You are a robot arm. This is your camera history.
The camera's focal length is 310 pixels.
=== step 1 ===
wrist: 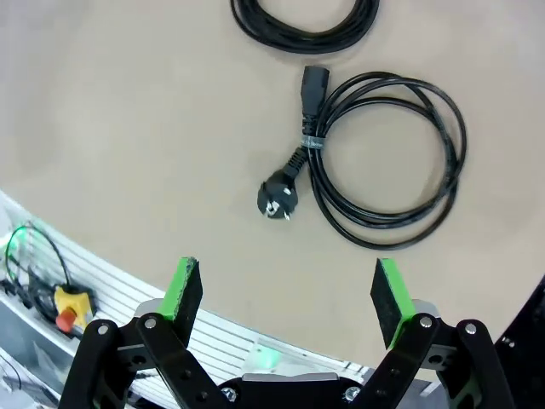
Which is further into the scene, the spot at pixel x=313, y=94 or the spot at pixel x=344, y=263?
The spot at pixel x=344, y=263.
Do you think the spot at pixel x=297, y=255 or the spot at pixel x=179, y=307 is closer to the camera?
The spot at pixel x=179, y=307.
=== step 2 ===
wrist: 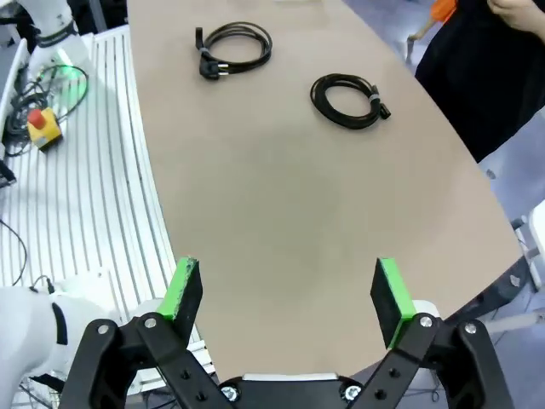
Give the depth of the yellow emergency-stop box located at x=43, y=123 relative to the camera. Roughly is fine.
About 57 centimetres.
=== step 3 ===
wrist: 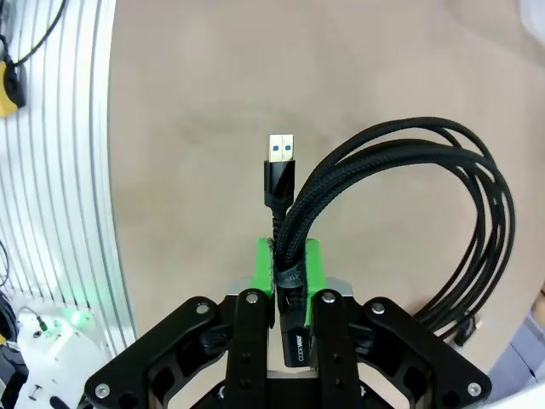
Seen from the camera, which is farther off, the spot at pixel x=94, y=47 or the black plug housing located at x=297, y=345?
The spot at pixel x=94, y=47.
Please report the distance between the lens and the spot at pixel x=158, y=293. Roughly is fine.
About 30 centimetres.
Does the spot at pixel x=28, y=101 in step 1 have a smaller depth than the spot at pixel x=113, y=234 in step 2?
Yep.
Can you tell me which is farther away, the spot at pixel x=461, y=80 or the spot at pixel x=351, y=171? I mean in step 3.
The spot at pixel x=461, y=80.
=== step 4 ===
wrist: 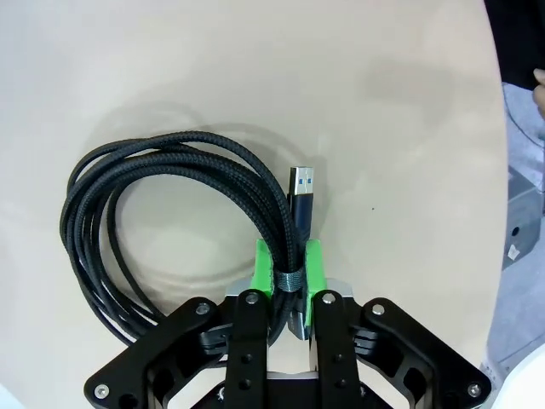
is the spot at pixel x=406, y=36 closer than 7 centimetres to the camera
Nope.
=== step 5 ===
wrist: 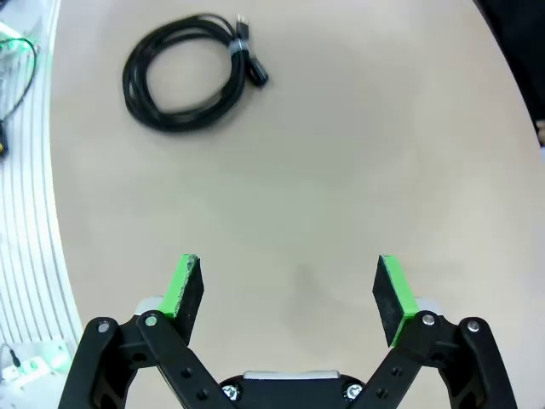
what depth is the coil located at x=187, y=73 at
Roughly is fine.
About 29 centimetres.
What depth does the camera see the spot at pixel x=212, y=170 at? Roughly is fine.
About 28 centimetres.
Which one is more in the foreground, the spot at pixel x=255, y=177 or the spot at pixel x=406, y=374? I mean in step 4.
The spot at pixel x=406, y=374.
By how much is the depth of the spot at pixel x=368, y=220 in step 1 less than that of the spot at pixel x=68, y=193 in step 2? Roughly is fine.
28 centimetres.
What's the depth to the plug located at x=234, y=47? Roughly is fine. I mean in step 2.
About 59 centimetres.
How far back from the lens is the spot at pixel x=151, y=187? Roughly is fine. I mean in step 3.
About 25 centimetres.
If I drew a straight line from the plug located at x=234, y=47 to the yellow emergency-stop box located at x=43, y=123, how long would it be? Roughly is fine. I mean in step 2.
About 49 centimetres.
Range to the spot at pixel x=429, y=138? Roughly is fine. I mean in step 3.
About 24 centimetres.
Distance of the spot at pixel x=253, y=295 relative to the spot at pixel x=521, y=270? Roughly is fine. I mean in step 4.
About 145 centimetres.
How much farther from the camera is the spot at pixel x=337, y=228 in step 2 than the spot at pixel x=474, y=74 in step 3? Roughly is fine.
23 centimetres.
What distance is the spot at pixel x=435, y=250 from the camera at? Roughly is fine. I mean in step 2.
About 45 centimetres.
